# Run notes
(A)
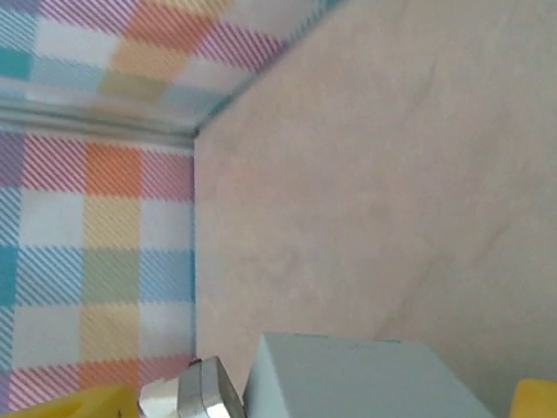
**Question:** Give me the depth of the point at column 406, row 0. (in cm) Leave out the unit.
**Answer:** 41.8

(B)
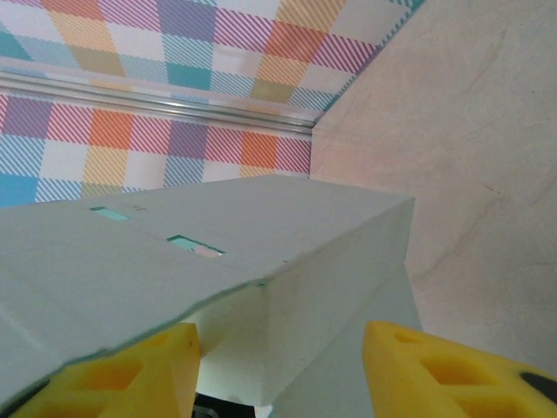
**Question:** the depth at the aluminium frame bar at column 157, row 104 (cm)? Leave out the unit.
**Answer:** 80.0

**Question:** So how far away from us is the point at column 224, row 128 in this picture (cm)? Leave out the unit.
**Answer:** 84.9

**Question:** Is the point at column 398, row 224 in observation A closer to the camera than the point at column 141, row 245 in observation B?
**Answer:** No.

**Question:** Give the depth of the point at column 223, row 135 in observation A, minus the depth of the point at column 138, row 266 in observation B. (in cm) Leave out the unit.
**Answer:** 67.0

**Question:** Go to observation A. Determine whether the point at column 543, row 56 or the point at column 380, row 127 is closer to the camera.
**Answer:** point at column 543, row 56

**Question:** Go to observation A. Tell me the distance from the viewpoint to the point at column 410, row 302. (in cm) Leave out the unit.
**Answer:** 38.8

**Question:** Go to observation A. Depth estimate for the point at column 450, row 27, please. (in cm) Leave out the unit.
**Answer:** 37.2

